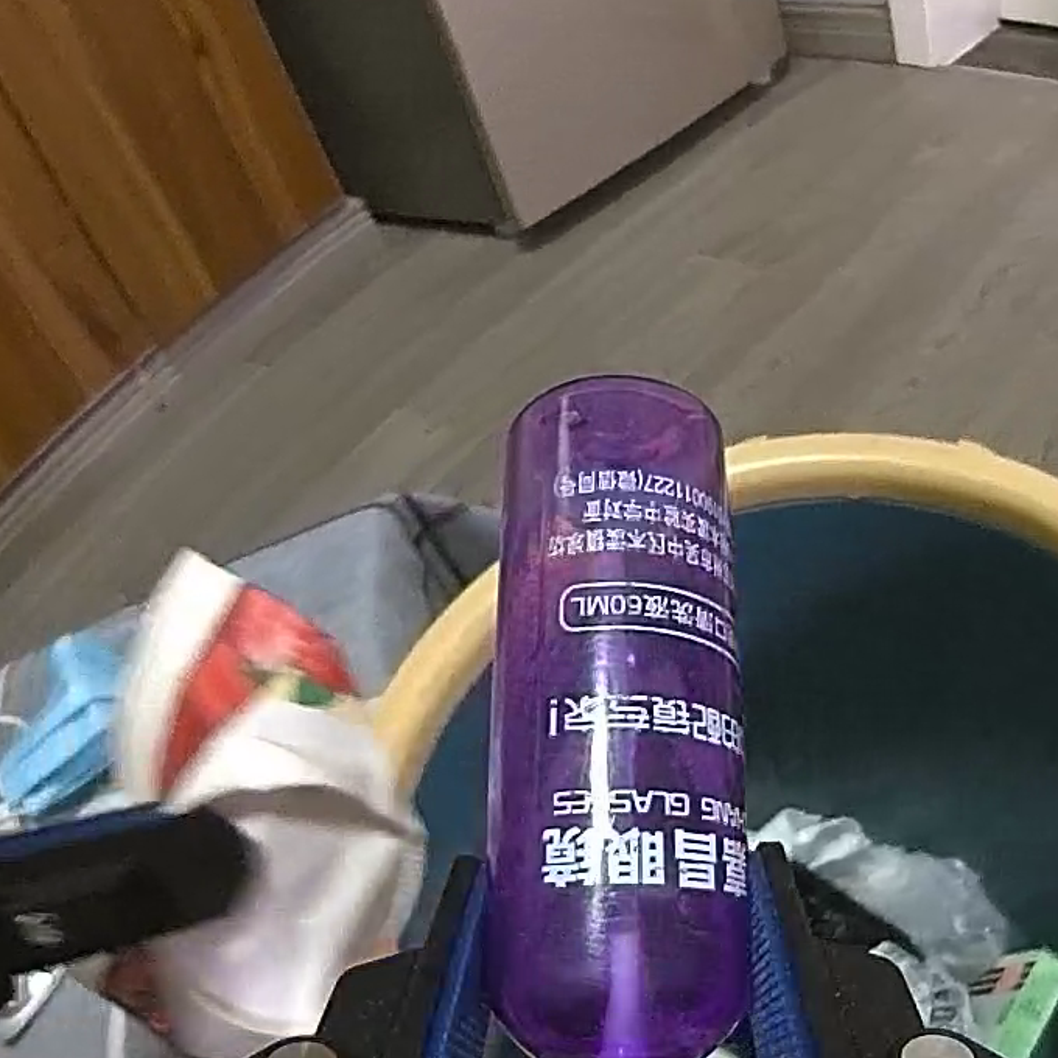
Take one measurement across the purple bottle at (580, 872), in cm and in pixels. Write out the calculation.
Physical span ≈ 2.9 cm
Opposite edges: (489, 871), (749, 874)
Span in pixels = sqrt((749 - 489)^2 + (874 - 871)^2) = 260 px
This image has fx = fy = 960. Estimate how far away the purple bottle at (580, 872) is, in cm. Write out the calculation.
Depth = focal length * physical span / span in pixels = 960 * 2.9 / 260 = 10.7 cm
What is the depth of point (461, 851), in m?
0.29
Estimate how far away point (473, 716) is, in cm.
29.5
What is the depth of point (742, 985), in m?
0.10
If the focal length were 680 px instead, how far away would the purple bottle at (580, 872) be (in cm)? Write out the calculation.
Depth = focal length * physical span / span in pixels = 680 * 2.9 / 260 = 7.6 cm
